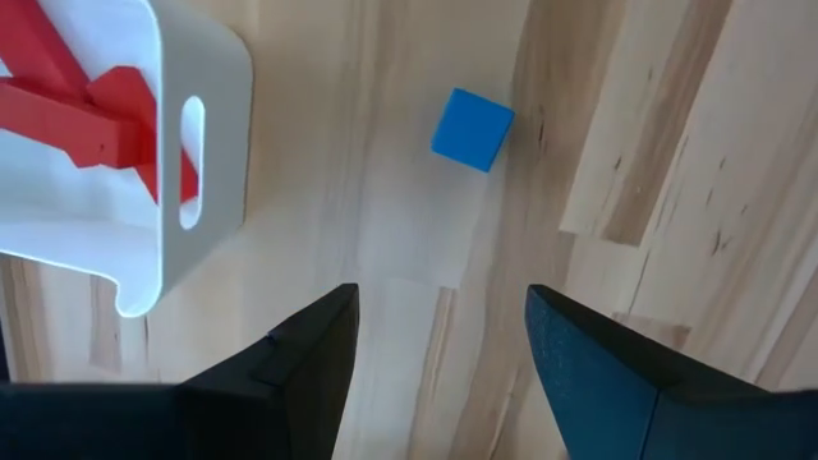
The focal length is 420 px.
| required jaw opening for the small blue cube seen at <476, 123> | 1.1 in |
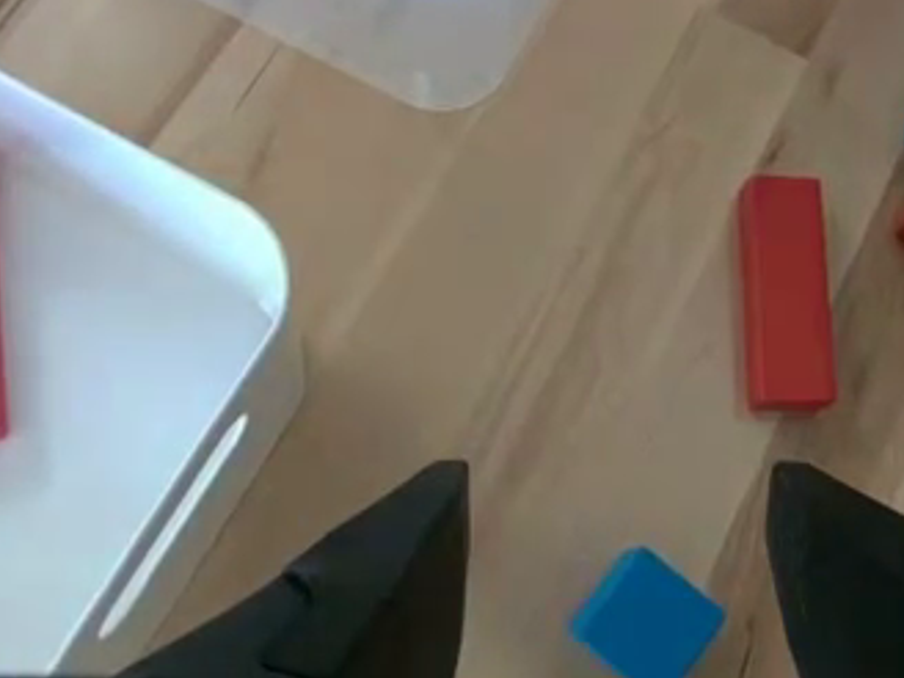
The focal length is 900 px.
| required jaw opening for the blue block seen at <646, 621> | 1.3 in |
